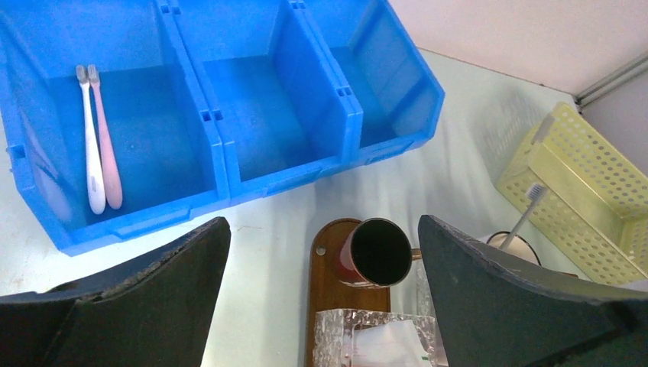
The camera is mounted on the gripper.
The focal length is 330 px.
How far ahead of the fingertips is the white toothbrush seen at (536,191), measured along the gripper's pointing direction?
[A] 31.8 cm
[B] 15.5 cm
B
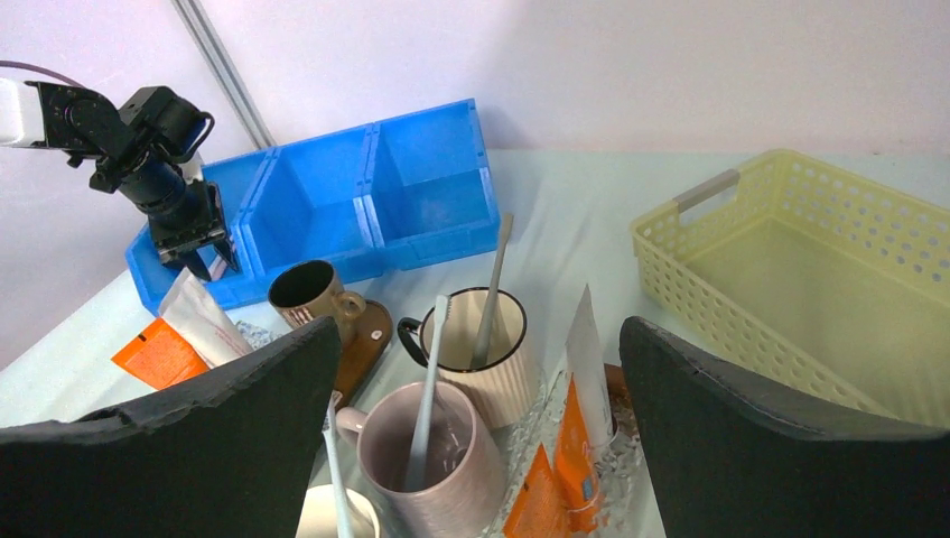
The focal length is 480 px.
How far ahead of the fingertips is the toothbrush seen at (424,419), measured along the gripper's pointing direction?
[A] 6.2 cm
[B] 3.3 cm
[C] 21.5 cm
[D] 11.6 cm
A
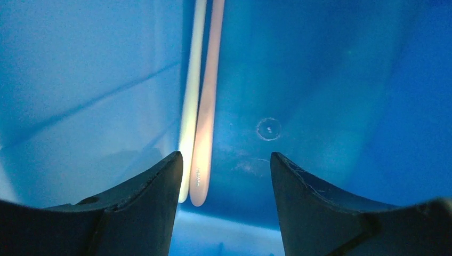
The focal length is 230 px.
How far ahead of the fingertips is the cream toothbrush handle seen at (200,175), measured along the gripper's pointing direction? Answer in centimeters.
1.1 cm
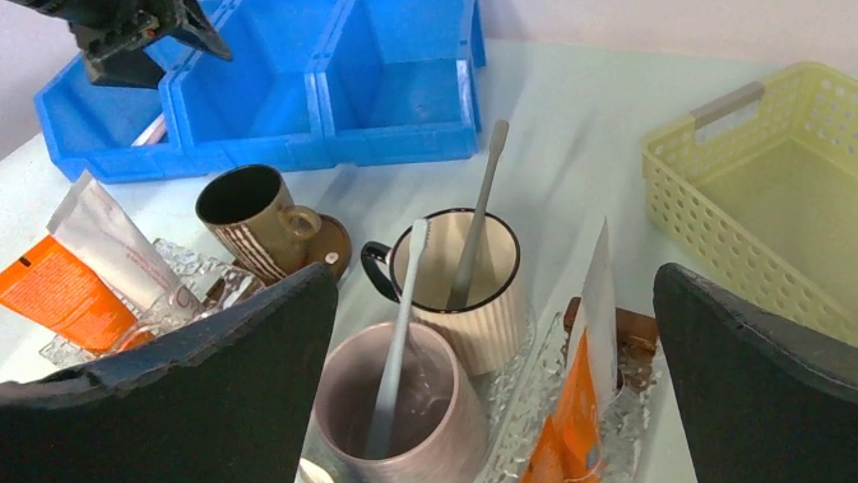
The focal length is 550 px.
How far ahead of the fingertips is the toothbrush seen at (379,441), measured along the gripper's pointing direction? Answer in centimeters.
2.4 cm
